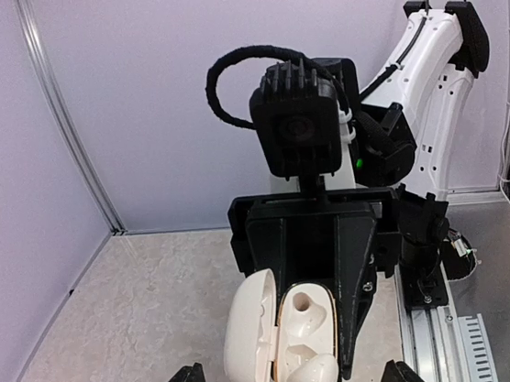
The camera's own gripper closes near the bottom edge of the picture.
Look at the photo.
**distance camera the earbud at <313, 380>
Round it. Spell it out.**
ten centimetres

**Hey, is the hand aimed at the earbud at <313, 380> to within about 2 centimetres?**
yes

